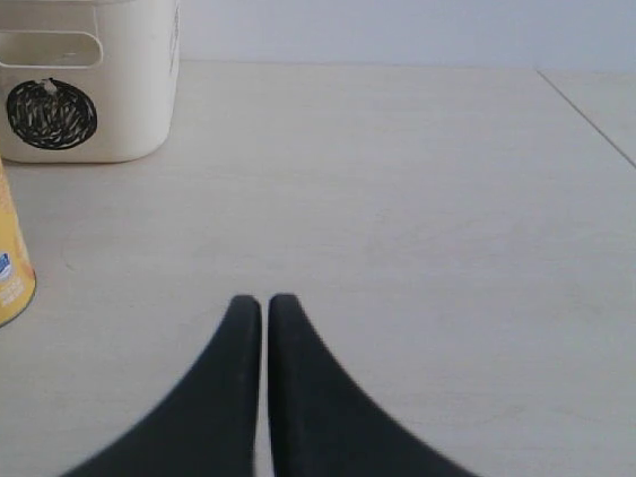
Which way in the onboard image, up or down, gets the tool pointing at the circle bin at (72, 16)? Reply in plain English. -> Pointing the TCP at the circle bin means moving it in the image up.
How far to the left or right of where the gripper is pointing is the circle bin? Reply in plain English. -> The side offset from the fingertips to the circle bin works out to 13.5 cm to the left.
tcp to the circle bin along the approach axis, how far
Reply in plain English. -> The remaining forward travel before the fingers are even with the circle bin is 30.5 cm.
